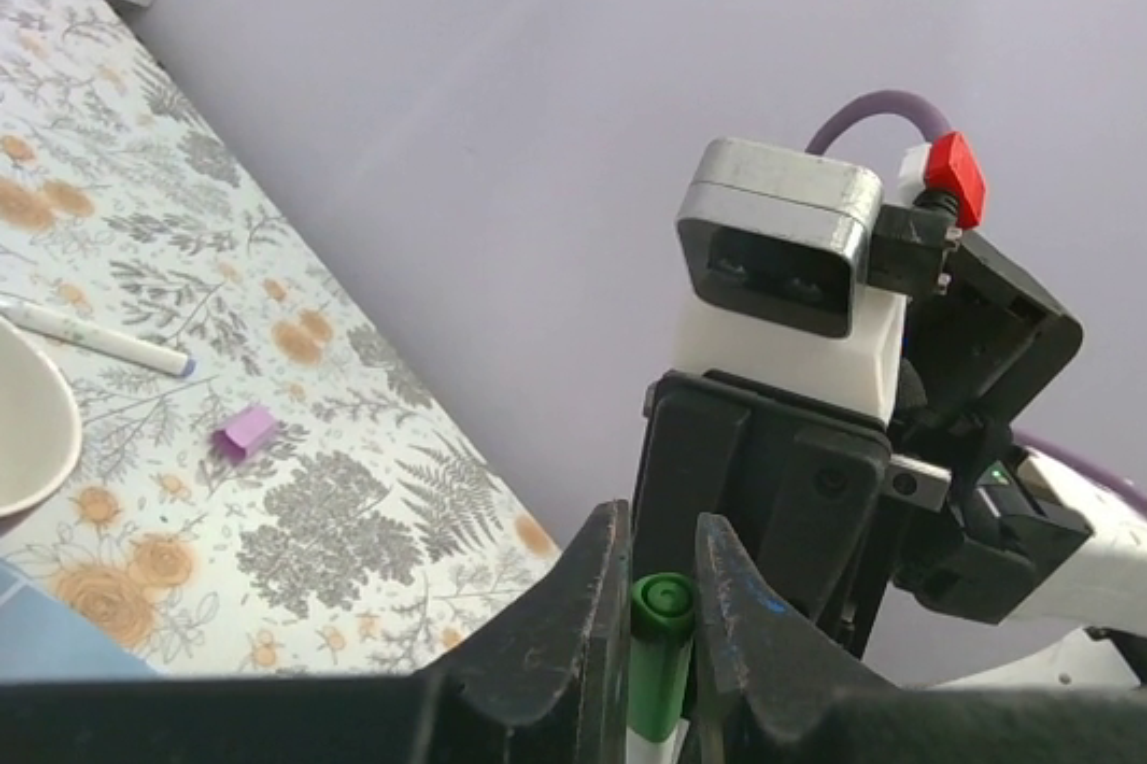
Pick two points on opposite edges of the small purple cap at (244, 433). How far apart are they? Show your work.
Actual size ≈ 3.6 cm
Endpoints: (224, 454), (266, 412)
Size in pixels = √((266 − 224)² + (454 − 412)²) = 59 px
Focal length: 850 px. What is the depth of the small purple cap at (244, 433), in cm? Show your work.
Distance = focal length × actual size / size in pixels = 850 × 3.6 / 59 = 51.9 cm
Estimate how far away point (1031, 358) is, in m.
0.265
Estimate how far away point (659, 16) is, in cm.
67.7
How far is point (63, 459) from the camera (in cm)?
30.3
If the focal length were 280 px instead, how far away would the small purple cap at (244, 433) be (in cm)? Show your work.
Distance = focal length × actual size / size in pixels = 280 × 3.6 / 59 = 17.1 cm
